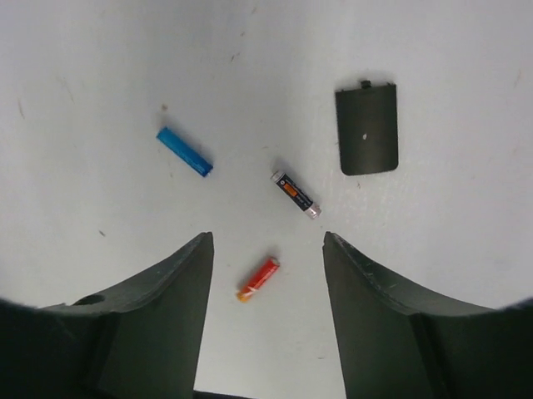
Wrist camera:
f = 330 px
Shove the purple-blue battery at [167, 137] toward the thin dark battery at [284, 182]: does it go right or left in this picture? Format: JSON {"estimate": "right"}
If a tag for the gripper must sit beside it facing the purple-blue battery at [167, 137], should it go on the gripper's left or right side? Format: JSON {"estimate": "left"}
